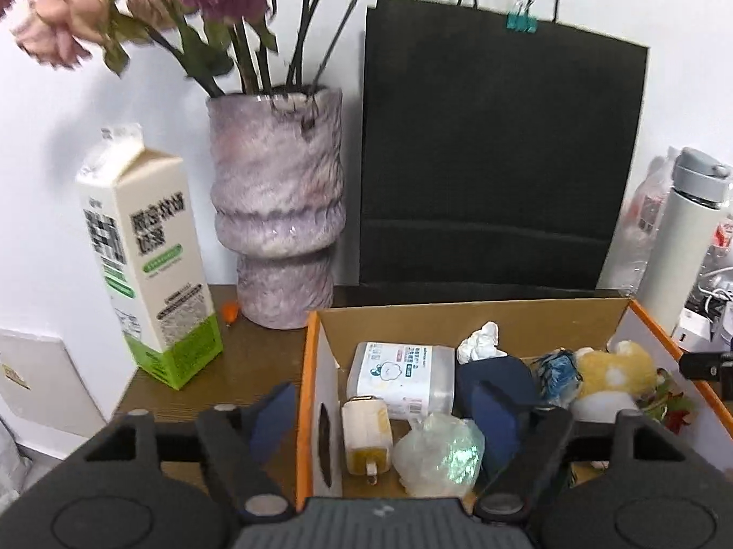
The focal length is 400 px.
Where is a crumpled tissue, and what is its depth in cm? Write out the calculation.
Pixel: (479, 341)
Edges: (458, 346), (498, 338)
Apparent span = √((498 − 458)² + (346 − 338)²) = 41 px
Physical span ≈ 3.7 cm
Depth = focal length × physical span / apparent span = 400 × 3.7 / 41 = 36.1 cm
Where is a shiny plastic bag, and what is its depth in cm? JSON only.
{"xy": [439, 454], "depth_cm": 23.6}
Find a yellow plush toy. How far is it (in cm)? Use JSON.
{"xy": [613, 373], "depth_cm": 29.3}
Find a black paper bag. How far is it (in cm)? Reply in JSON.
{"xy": [498, 156], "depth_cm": 32.6}
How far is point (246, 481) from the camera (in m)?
0.066
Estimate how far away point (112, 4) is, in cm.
17.5
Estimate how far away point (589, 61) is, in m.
0.275
